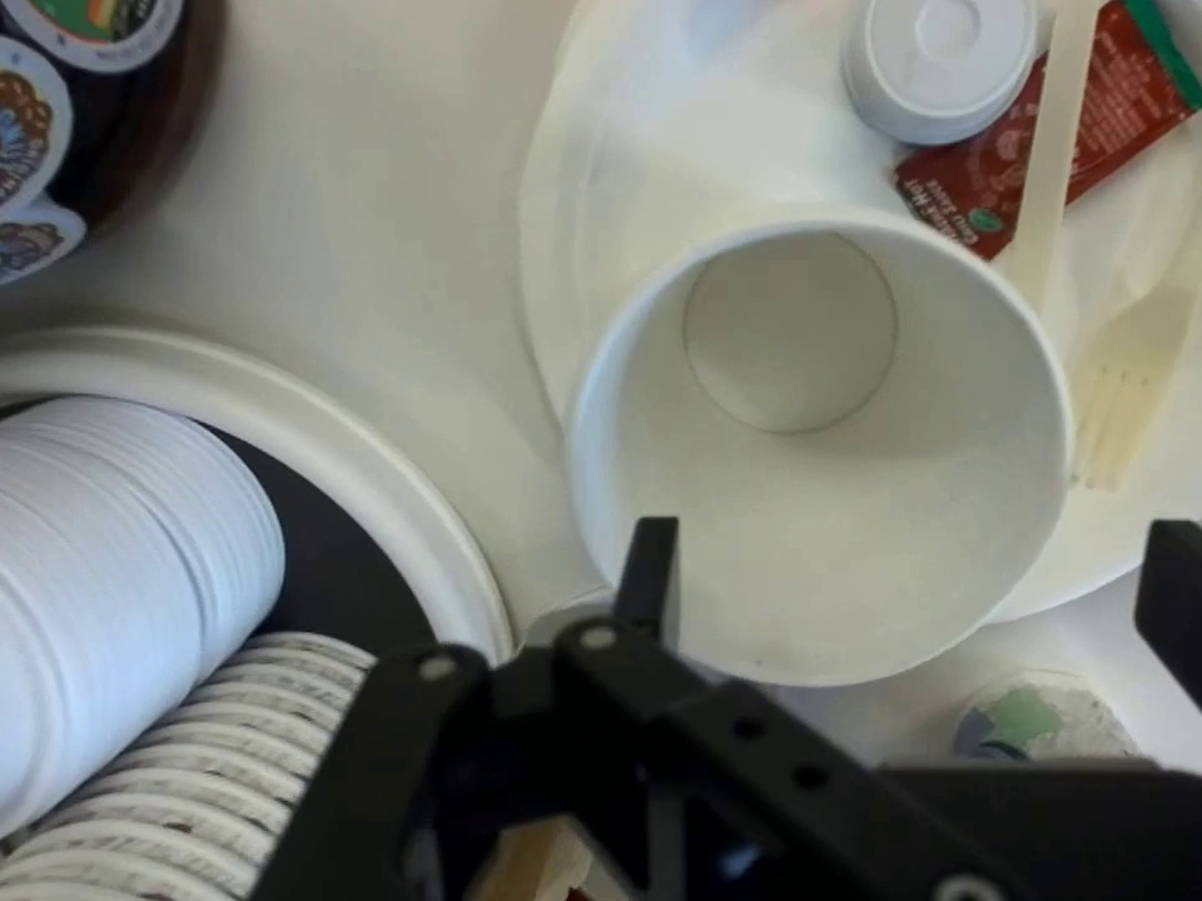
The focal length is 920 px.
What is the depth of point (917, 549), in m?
0.198
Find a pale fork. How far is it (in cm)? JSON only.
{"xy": [1132, 354], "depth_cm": 26.3}
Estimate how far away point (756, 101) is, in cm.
25.1
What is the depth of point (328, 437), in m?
0.278
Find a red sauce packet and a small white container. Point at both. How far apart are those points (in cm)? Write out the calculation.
Red sauce packet: pixel (959, 179), depth ≈ 25.1 cm
Small white container: pixel (937, 60), depth ≈ 22.8 cm
Gap in the image plane ≈ 2.5 cm
Depth gap = 25.1 − 22.8 = 2.3 cm
Distance = √(gap in the image plane² + depth gap²) = √(2.5² + 2.3²) = 3.4 cm
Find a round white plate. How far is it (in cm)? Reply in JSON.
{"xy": [698, 123], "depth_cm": 25.1}
